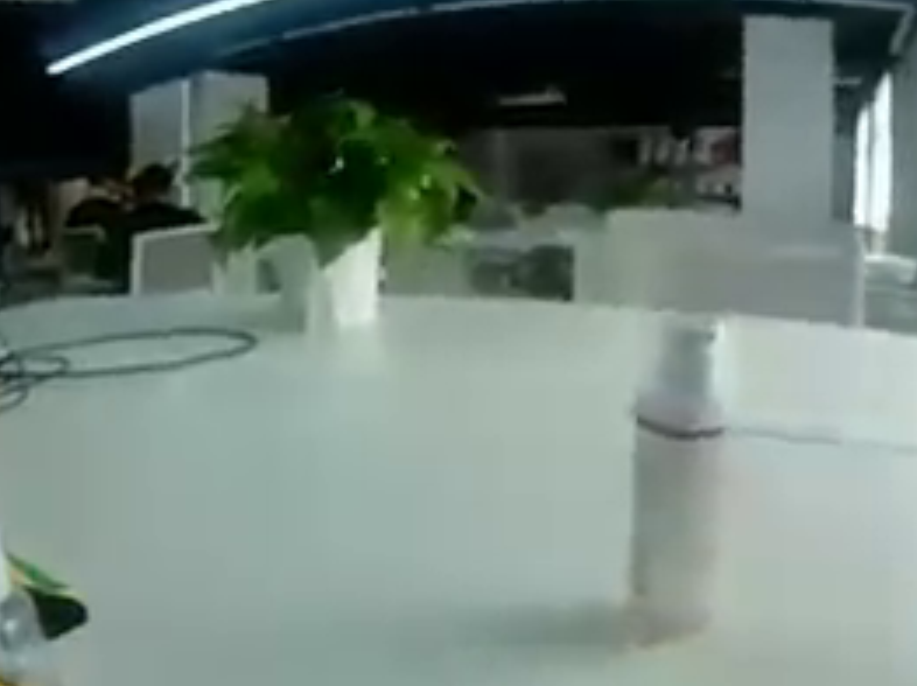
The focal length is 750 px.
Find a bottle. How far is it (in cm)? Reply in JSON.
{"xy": [684, 414], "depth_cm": 25.1}
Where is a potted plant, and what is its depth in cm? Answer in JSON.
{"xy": [334, 176], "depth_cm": 82.4}
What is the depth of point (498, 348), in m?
0.838
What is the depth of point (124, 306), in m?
1.347
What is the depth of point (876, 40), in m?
4.445
